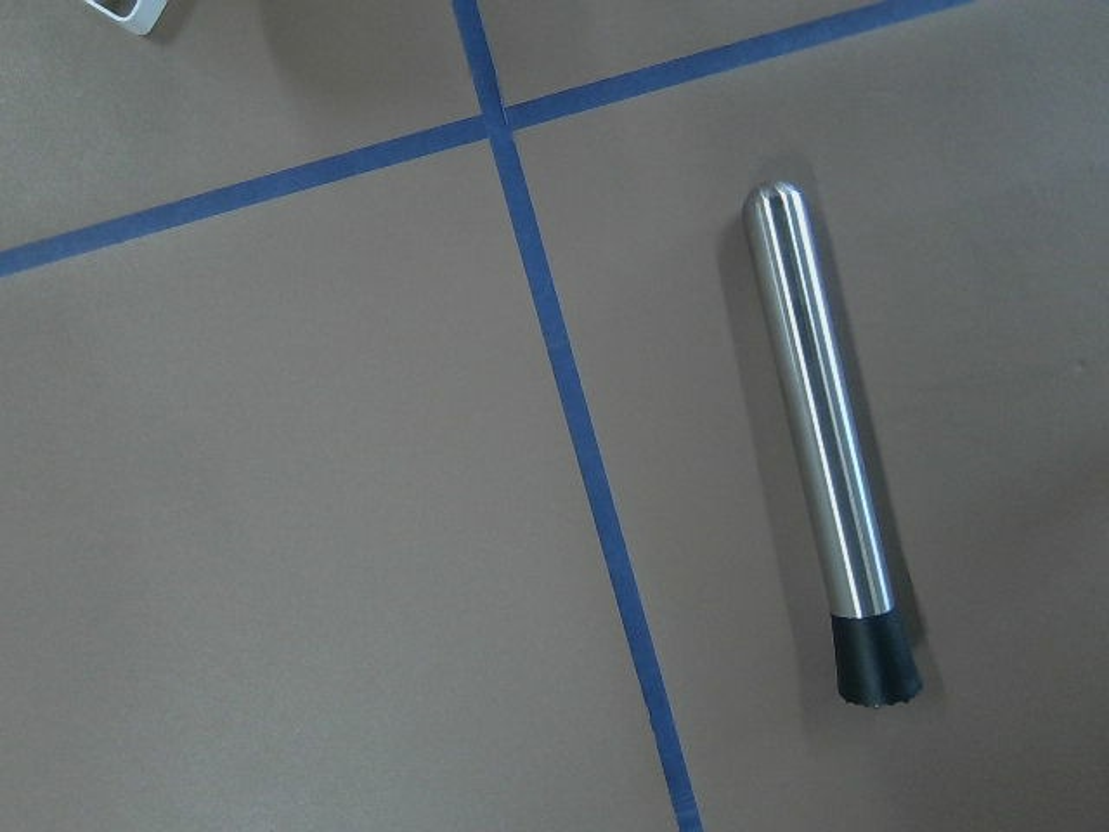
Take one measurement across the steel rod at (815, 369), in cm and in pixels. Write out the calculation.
Actual size: about 21.1 cm
Edges: (777, 182), (883, 703)
Size in the image = sqrt((883 - 777)^2 + (703 - 182)^2) = 532 px
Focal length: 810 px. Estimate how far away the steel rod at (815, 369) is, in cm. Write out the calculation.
Distance from the camera = focal length * actual size / size in the image = 810 * 21.1 / 532 = 32.1 cm
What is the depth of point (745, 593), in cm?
33.9
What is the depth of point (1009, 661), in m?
0.340
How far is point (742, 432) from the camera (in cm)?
33.5
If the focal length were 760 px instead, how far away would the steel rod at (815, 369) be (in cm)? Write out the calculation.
Distance from the camera = focal length * actual size / size in the image = 760 * 21.1 / 532 = 30.1 cm
